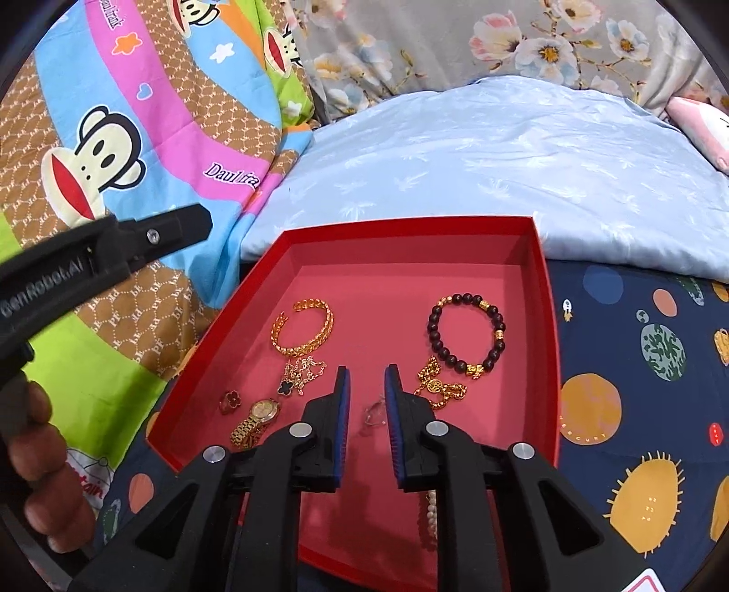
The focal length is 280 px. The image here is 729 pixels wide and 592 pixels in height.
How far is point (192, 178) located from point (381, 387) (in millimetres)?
447

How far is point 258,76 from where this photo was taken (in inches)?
18.24

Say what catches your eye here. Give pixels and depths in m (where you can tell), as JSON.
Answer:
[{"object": "small clear ring", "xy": [375, 415]}, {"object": "gold chain", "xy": [440, 387]}, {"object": "red tray", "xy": [545, 292], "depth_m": 0.143}, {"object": "dark bead bracelet", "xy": [467, 335]}, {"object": "clover-pendant chain", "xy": [301, 375]}, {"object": "planet-print dark sheet", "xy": [638, 387]}]

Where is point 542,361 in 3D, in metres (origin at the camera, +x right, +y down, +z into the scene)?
(0.099, 0.031, 0.134)

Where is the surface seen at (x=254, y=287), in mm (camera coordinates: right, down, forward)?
(-105, -18, 250)

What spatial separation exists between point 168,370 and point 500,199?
41.1 cm

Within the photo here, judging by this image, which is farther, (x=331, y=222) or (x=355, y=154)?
(x=355, y=154)

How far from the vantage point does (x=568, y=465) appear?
10.8 centimetres

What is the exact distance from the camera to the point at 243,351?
0.784 ft

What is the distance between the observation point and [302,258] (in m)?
0.301

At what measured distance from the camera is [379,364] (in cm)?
19.7

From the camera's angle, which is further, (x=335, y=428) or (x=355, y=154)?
(x=355, y=154)

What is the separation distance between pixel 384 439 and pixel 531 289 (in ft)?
0.484

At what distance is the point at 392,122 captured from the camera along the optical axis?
58.0cm

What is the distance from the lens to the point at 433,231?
22.6 centimetres

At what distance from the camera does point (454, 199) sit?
10.28 inches

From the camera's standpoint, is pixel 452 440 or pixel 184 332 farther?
pixel 184 332

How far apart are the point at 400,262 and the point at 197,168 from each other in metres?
0.403
